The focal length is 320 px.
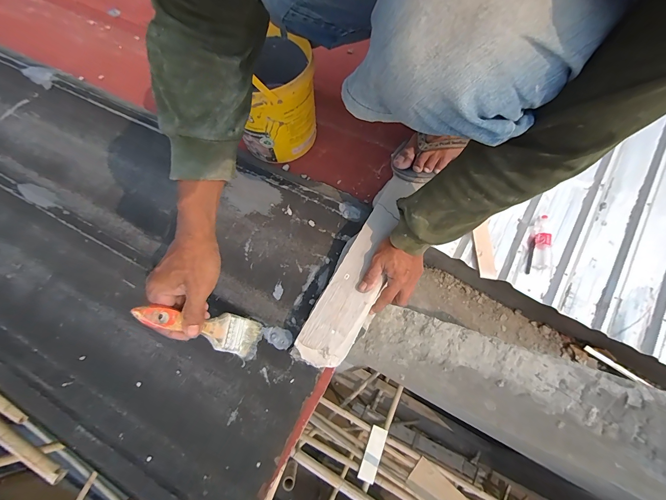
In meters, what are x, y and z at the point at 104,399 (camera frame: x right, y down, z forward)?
(-0.371, 0.243, 0.513)

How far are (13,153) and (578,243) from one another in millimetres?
2290

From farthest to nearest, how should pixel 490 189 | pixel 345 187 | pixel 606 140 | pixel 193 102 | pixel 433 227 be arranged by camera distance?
pixel 345 187
pixel 433 227
pixel 490 189
pixel 193 102
pixel 606 140

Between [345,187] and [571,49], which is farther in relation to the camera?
[345,187]

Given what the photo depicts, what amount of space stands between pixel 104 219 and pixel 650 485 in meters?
1.485

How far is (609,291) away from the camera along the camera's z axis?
5.382 ft

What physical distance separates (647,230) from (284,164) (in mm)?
2124

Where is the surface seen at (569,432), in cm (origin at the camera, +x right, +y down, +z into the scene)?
(73.6, 56.9, 98.5)

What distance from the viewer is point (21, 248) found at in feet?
2.034

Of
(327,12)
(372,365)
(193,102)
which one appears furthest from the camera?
(372,365)

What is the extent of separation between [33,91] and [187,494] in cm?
94.8

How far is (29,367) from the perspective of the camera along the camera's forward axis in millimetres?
528

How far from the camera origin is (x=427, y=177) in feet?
1.885

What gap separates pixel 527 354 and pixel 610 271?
962 mm

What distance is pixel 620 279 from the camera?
5.484ft

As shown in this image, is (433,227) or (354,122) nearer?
(433,227)

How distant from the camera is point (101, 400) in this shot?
20.19 inches

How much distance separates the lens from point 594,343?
1.806 m

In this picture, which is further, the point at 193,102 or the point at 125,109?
the point at 125,109

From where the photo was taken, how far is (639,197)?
1.770 metres

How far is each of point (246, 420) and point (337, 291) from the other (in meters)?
0.246

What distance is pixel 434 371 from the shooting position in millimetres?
1258

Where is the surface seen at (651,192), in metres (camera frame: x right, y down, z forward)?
(1.788, -0.321, 1.774)
